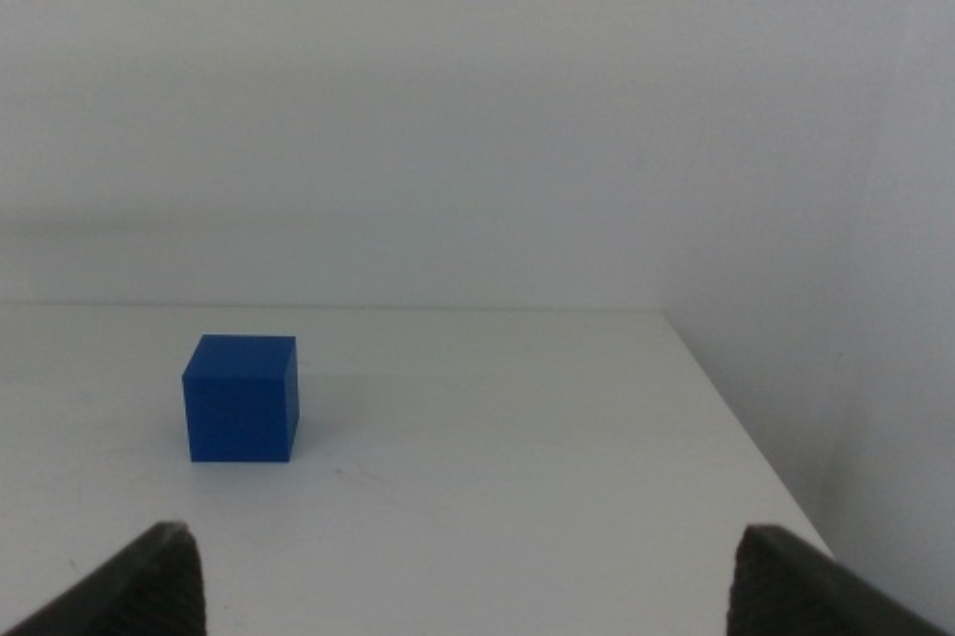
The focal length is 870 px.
sideways move to the blue cube at (242, 408): 4.0 inches left
forward distance from fingertips along the gripper's axis to the blue cube at (242, 408): 12.2 inches
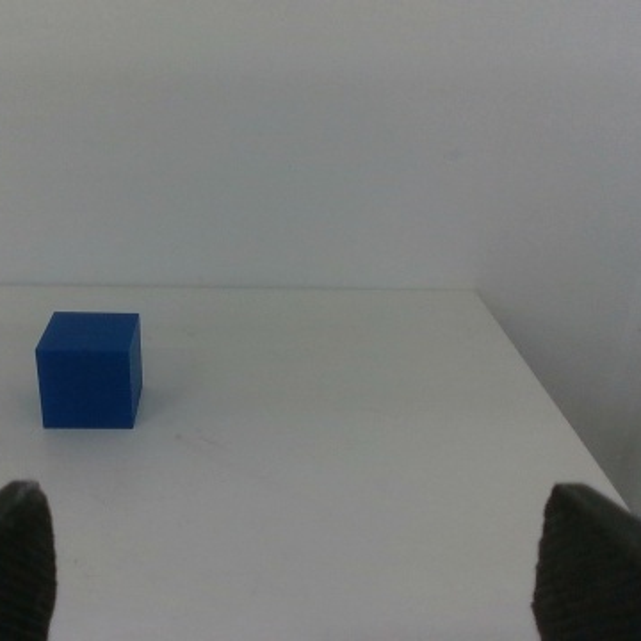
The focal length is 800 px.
sideways move to the blue cube at (89, 367): 4.0 inches left
forward distance from fingertips along the gripper's axis to the blue cube at (89, 367): 12.1 inches
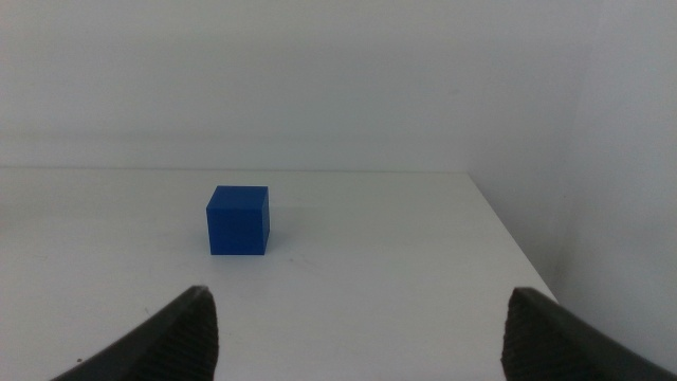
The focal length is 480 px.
sideways move to the blue cube at (238, 217): 4.0 inches left
forward distance from fingertips along the gripper's axis to the blue cube at (238, 217): 12.1 inches
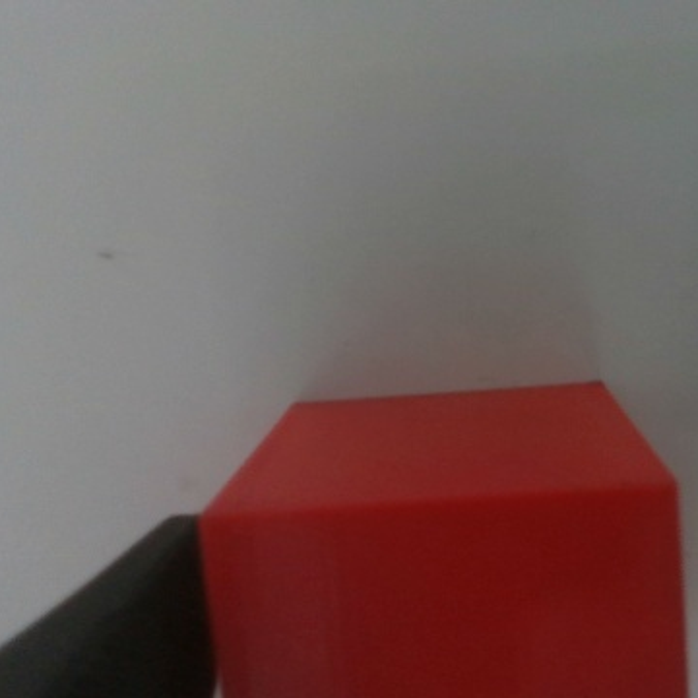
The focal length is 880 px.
sideways move to the red cube at (443, 555): 0.2 inches left
